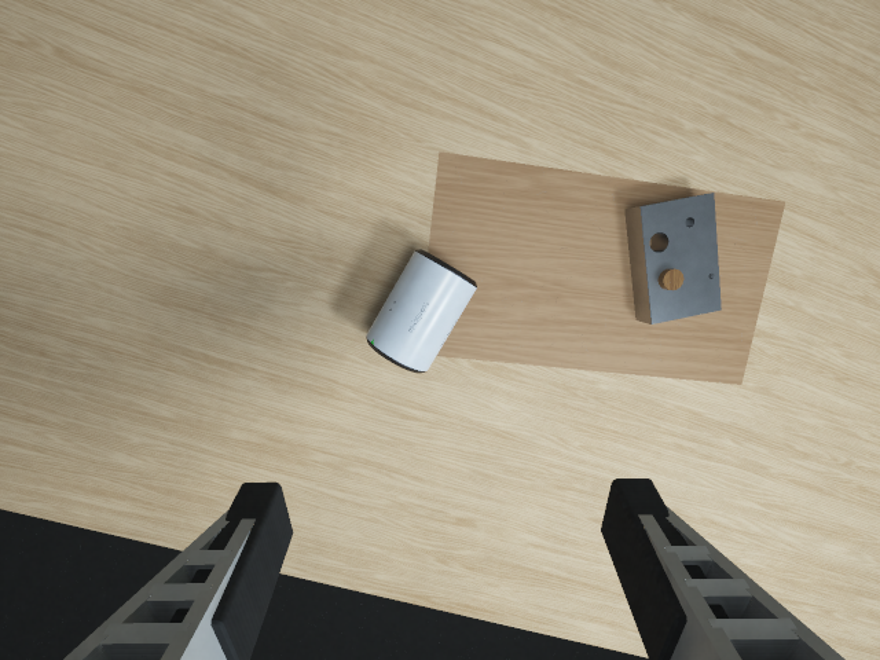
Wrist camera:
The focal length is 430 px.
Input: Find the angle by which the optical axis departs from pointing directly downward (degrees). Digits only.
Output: 11
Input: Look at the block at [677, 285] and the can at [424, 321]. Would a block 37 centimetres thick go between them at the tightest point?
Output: no
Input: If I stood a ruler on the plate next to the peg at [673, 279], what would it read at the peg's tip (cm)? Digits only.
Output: 1
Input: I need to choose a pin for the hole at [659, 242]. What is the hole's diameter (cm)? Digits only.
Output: 2
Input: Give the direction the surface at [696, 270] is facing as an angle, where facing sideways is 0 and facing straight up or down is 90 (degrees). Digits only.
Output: 90
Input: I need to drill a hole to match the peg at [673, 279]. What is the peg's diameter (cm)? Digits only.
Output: 2
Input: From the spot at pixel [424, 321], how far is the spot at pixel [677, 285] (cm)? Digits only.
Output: 28
